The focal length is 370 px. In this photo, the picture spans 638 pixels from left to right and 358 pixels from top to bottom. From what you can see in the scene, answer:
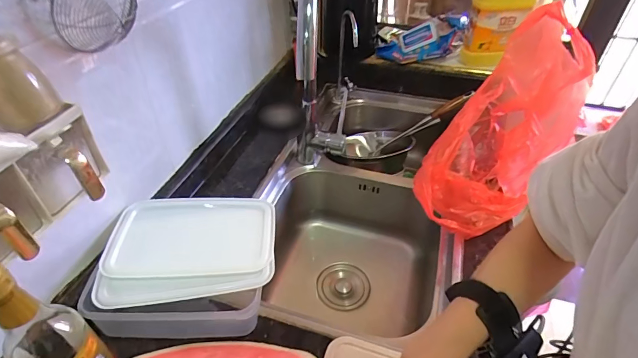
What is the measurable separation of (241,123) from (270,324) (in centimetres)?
52.0

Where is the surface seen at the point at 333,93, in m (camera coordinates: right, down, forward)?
(0.041, -0.250, 1.099)

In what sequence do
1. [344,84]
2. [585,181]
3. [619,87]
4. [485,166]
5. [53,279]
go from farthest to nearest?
[619,87] → [344,84] → [485,166] → [53,279] → [585,181]

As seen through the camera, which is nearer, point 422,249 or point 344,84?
point 422,249

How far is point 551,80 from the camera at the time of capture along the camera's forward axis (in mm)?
669

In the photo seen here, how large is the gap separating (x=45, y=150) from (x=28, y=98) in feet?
0.162

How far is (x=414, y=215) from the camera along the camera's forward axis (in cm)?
79.7

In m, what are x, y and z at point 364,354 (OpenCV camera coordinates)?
(0.060, 0.231, 0.490)

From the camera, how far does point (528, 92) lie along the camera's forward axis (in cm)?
68.7

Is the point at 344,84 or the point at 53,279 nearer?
the point at 53,279

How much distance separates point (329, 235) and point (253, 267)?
0.387m

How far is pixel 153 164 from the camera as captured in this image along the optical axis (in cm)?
64.2

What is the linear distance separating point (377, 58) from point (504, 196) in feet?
2.064

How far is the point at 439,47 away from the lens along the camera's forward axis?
41.81 inches

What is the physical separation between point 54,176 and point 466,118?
2.030 ft

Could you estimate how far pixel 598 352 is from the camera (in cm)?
26.1

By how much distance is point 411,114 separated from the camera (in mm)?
1075

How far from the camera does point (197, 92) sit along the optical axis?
1056mm

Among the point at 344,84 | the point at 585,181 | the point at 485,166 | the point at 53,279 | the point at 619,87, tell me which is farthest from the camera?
the point at 619,87

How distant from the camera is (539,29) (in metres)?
0.622

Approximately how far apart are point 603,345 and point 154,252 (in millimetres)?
497

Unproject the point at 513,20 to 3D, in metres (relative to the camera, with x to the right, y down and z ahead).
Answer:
(0.497, -0.405, 0.968)

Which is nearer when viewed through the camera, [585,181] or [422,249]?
[585,181]
